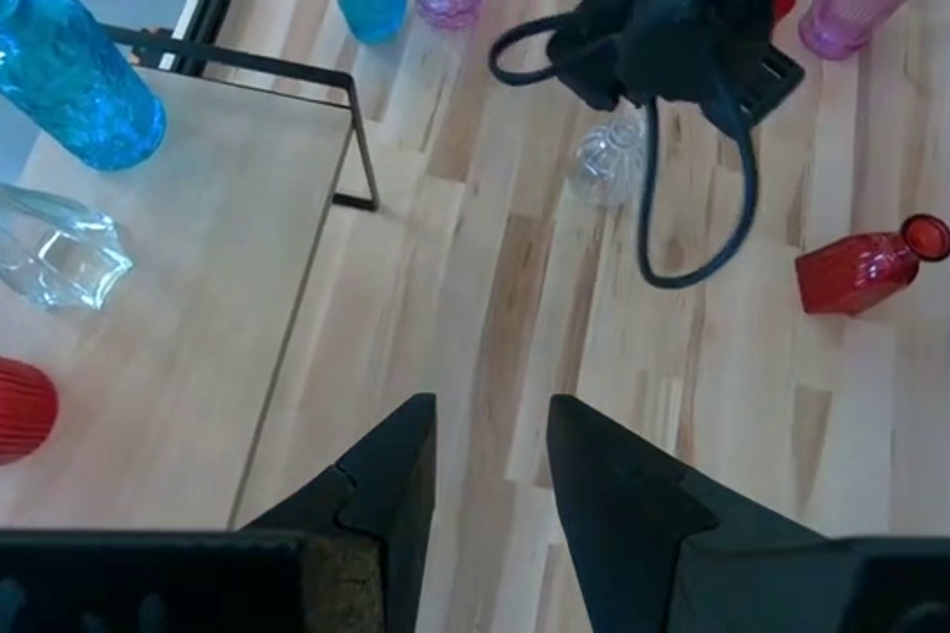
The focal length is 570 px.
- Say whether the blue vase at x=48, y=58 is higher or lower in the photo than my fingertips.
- higher
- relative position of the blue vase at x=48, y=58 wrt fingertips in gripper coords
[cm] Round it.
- left 21 centimeters, up 8 centimeters and forward 21 centimeters
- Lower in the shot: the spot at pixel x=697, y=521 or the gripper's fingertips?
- the spot at pixel x=697, y=521
